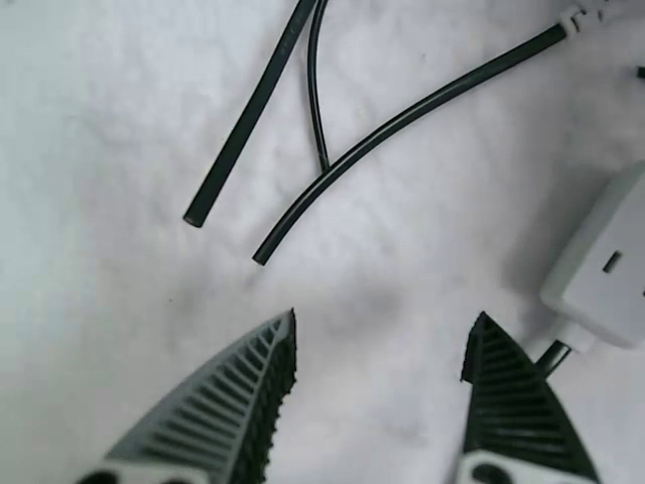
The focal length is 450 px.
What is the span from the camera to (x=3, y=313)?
18.5 centimetres

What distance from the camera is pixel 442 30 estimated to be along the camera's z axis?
0.520 ft

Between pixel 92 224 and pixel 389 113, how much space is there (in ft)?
0.40

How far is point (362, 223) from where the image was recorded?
0.522 ft

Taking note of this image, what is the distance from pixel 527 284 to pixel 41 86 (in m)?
0.20

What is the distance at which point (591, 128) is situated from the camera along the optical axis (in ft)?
0.48

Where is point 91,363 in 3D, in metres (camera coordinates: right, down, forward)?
(-0.089, 0.047, 0.176)

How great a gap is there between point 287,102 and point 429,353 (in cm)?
10.2

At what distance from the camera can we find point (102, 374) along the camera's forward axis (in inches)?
6.87

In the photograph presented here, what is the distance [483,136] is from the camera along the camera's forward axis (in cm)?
15.3

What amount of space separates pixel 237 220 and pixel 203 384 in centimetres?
8.2

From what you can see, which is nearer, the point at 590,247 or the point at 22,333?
the point at 590,247

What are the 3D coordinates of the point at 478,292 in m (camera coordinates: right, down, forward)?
(0.051, 0.017, 0.150)

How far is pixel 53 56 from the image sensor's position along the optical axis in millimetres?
189

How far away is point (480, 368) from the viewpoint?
0.10m

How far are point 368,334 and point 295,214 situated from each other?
0.158ft

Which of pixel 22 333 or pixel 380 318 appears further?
pixel 22 333

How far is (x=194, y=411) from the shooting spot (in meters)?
0.09

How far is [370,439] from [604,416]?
7.3 centimetres

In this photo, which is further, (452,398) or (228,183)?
(228,183)

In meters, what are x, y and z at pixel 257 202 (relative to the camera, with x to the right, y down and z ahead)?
(-0.024, -0.014, 0.167)
